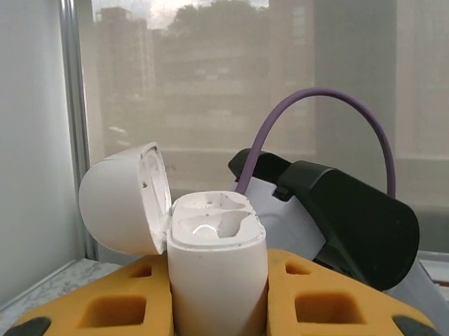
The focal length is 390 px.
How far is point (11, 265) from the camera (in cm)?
83.4
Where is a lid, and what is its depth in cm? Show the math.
Position in the image: (126, 202)
Edges: (114, 155), (137, 254)
Apparent size = √((137 − 114)² + (254 − 155)²) = 102 px
Physical size ≈ 2.1 cm
Depth = focal length × physical size / apparent size = 390 × 2.1 / 102 = 8.0 cm
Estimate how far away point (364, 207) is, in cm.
24.1
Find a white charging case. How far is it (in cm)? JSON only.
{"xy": [215, 311], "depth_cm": 7.0}
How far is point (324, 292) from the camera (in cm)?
6.9
